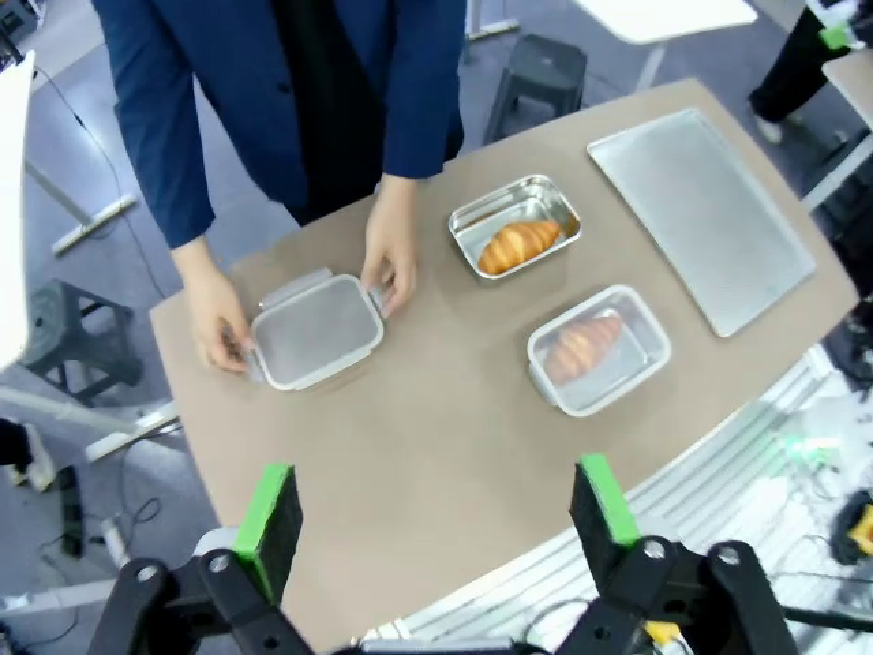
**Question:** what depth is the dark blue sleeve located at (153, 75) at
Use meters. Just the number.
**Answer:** 0.476

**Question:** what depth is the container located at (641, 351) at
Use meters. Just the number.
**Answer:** 0.697

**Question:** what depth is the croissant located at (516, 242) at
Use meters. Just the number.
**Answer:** 0.705

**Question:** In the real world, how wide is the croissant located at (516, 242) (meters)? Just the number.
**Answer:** 0.059

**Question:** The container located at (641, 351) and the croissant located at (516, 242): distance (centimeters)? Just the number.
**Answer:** 24.8

